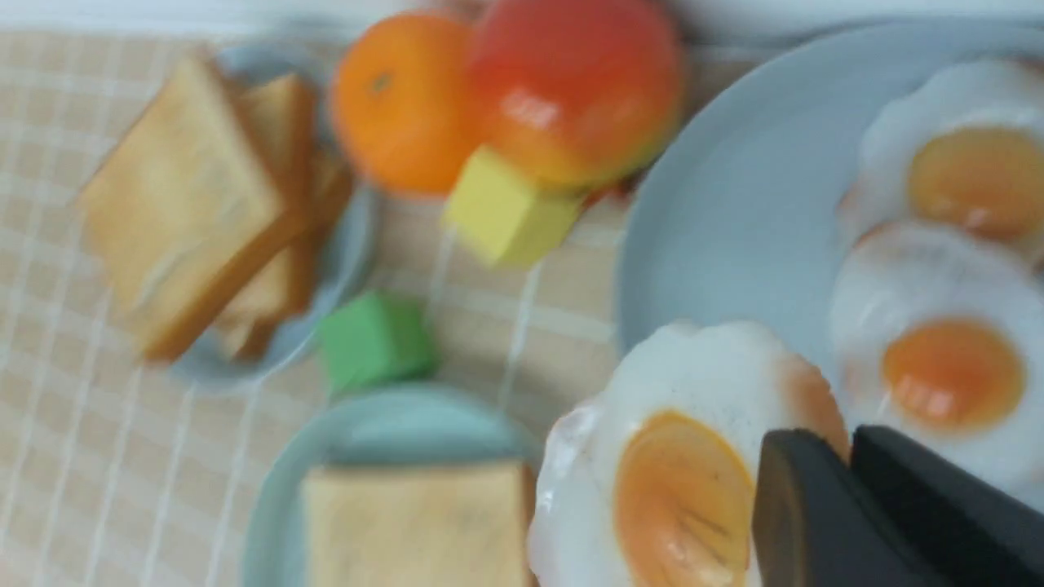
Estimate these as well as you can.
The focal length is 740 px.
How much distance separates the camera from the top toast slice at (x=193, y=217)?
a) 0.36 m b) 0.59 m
a
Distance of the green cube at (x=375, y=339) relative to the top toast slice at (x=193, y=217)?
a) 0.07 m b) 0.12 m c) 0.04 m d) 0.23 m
b
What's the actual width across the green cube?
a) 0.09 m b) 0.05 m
b
